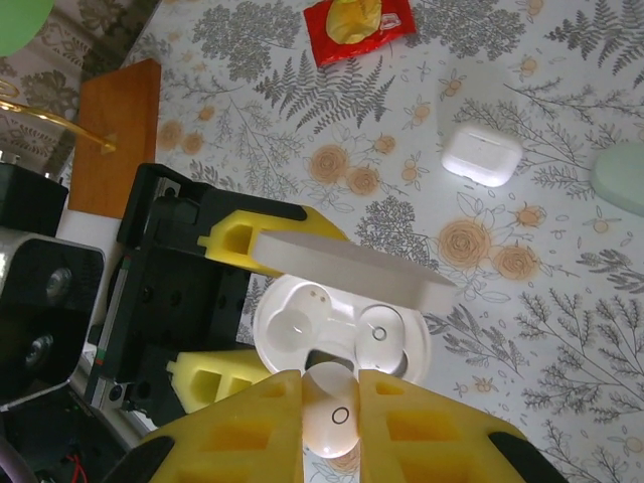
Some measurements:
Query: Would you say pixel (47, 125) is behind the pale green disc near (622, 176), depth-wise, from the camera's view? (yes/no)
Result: yes
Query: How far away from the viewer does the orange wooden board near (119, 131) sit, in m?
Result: 0.482 m
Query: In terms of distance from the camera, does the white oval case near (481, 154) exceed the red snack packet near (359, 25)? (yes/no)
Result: no
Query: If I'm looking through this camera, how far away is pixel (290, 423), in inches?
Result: 2.6 in
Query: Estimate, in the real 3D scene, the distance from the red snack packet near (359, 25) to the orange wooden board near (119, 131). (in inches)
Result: 12.4 in
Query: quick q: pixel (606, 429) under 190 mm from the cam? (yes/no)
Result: no
